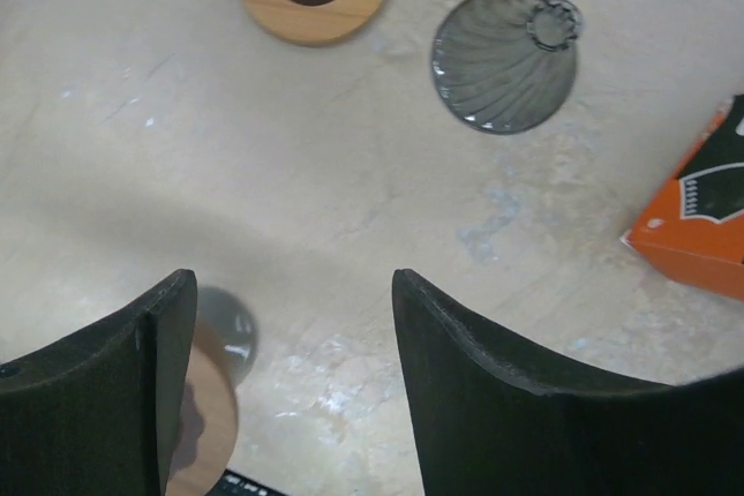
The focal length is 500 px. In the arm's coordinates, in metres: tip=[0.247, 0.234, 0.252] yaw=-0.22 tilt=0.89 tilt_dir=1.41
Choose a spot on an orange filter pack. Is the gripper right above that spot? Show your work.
Orange filter pack: at (701, 233)
Where the gripper would land: (319, 245)
Error right in the picture: about 0.247 m
Error up in the picture: about 0.010 m
Picture right, in the arm's axes = (cos(yaw), sin(yaw)) = (cos(-0.22), sin(-0.22)) = (0.976, -0.218)
Picture up, in the arm's axes = (-sin(yaw), cos(yaw)) = (0.218, 0.976)
Move = error right * picture right + error up * picture up = 0.247 * (0.976, -0.218) + 0.010 * (0.218, 0.976) = (0.243, -0.044) m
New position = tip + move = (0.247, 0.234) + (0.243, -0.044) = (0.490, 0.190) m
Length of the move = sqrt(0.243^2 + (-0.044)^2) = 0.247 m
Lined up (within 0.02 m)? 0.247 >= 0.02, so no
